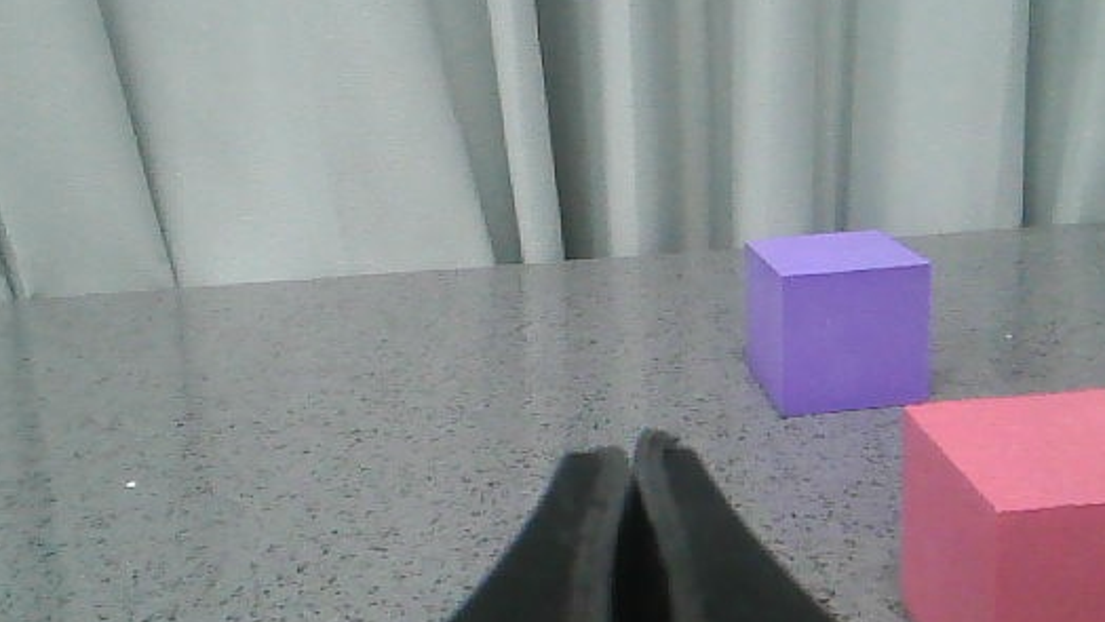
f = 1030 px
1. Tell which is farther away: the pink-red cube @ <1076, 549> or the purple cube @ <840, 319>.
Looks like the purple cube.
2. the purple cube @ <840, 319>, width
It measures about 7.9 cm.
